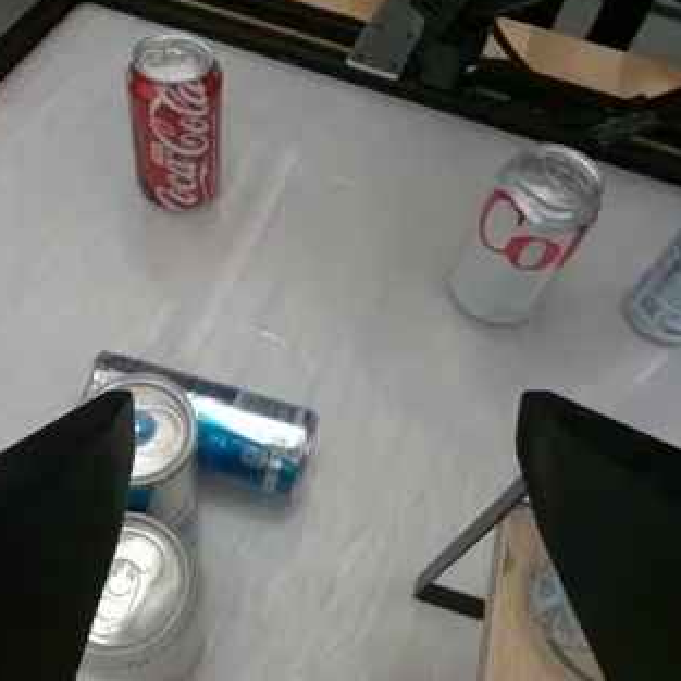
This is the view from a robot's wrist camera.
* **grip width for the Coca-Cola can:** 0.06 m
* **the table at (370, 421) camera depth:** 0.46 m
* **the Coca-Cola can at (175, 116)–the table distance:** 0.24 m
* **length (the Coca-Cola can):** 0.13 m
